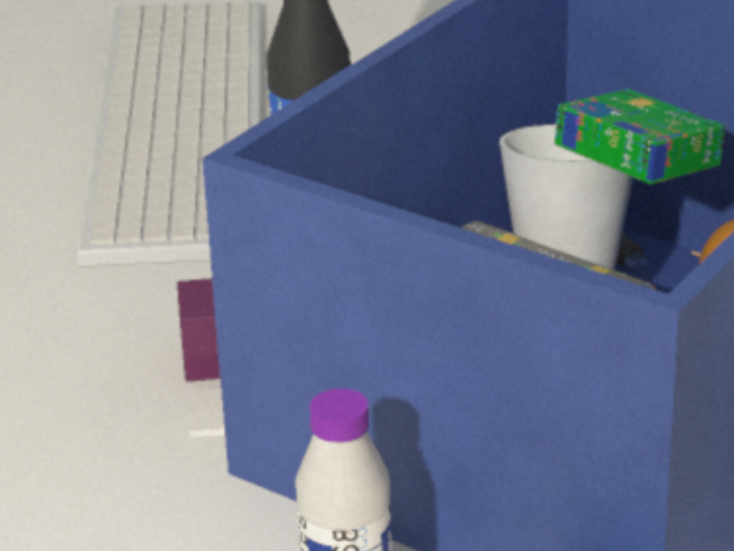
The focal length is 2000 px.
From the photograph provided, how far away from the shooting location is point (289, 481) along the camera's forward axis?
47.87 inches

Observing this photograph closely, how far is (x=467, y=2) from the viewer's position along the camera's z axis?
1.31m

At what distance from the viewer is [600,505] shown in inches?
42.23

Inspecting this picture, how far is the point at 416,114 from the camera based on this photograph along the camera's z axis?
50.73 inches

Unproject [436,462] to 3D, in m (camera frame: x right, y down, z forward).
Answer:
(0.039, 0.105, 1.133)

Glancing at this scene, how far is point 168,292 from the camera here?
1430 millimetres

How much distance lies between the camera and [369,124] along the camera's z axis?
1.25 metres

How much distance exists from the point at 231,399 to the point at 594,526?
0.820 feet

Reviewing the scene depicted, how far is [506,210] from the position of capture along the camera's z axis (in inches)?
56.28

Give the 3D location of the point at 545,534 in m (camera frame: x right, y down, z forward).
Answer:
(0.099, 0.143, 1.107)

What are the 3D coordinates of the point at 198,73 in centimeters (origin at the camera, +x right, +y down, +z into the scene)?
(-14.1, -16.9, 169.3)

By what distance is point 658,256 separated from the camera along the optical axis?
144.4 centimetres

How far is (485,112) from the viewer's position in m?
1.36
